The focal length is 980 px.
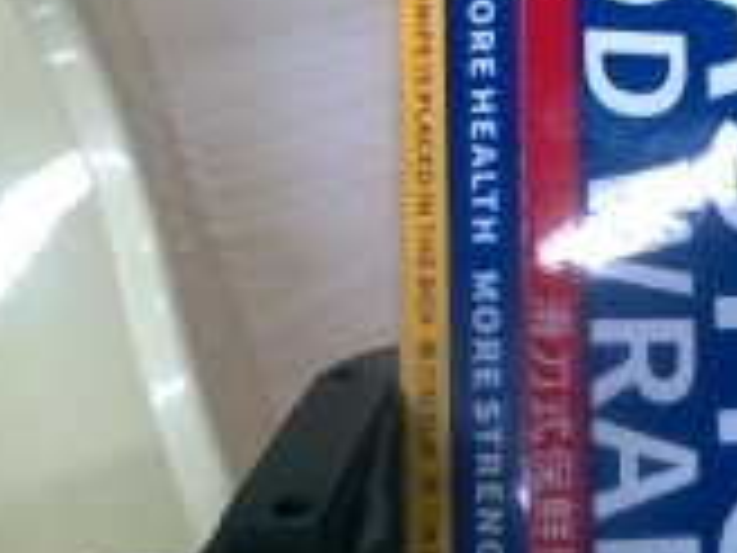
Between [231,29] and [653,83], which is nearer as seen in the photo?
[653,83]

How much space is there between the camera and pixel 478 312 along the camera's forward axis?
0.296 feet

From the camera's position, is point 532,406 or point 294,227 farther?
point 294,227

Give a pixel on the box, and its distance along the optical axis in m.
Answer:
[667,361], 0.088 m

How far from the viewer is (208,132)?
0.347 m

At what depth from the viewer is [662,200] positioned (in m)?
0.091

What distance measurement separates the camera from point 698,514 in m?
0.084

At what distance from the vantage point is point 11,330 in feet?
1.151

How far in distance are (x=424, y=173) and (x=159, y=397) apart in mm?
115

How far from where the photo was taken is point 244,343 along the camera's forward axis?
1.144ft

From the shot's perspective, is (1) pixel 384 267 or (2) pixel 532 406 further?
(1) pixel 384 267

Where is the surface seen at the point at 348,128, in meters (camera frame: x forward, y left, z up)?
(0.346, 0.005, 0.050)

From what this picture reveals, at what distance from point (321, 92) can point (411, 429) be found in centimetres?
26.8

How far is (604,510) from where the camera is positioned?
85 millimetres

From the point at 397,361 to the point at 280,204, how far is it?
254mm

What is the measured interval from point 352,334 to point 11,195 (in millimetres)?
119

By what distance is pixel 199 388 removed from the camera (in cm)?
19.6

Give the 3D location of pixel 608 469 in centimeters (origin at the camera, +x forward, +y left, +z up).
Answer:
(8.6, -2.2, -1.8)
